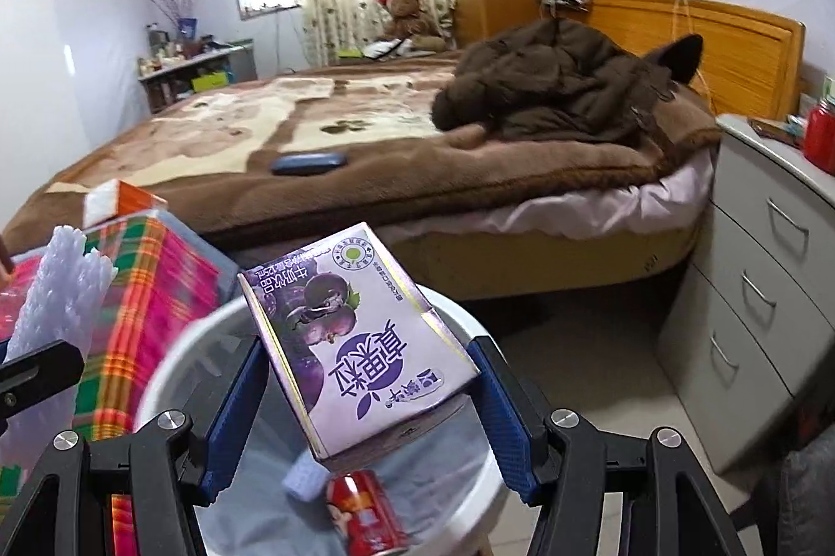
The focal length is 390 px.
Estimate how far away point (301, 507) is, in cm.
26.7
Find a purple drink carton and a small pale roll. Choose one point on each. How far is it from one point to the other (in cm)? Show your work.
Purple drink carton: pixel (359, 340), depth ≈ 10.8 cm
Small pale roll: pixel (305, 480), depth ≈ 27.0 cm
Offset in the image plane ≈ 16.7 cm
Depth offset = 27.0 − 10.8 = 16.2 cm
Distance = √(offset in the image plane² + depth offset²) = √(16.7² + 16.2²) = 23.3 cm
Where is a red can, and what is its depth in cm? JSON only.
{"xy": [369, 517], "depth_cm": 24.6}
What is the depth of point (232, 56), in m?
2.142
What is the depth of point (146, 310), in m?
0.332
